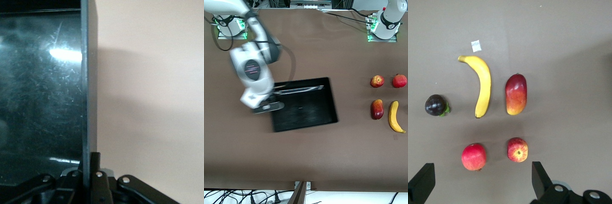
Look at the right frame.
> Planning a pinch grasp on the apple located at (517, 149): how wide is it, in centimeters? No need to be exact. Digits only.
6
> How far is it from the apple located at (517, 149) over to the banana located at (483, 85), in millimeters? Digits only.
215
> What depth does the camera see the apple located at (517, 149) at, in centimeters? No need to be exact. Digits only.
49
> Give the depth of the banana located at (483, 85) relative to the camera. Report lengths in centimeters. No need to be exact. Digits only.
47
